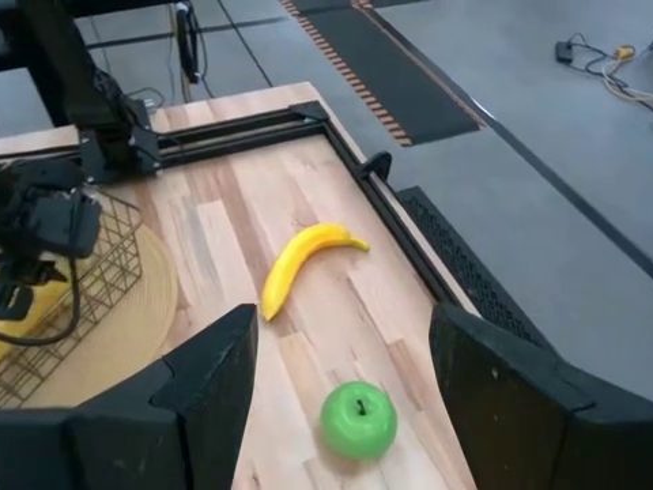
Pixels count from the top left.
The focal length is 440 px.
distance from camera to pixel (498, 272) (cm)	179
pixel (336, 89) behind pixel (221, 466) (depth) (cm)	251
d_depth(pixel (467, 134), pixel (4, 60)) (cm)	151
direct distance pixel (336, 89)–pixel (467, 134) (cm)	78
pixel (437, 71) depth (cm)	279
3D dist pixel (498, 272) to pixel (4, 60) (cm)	171
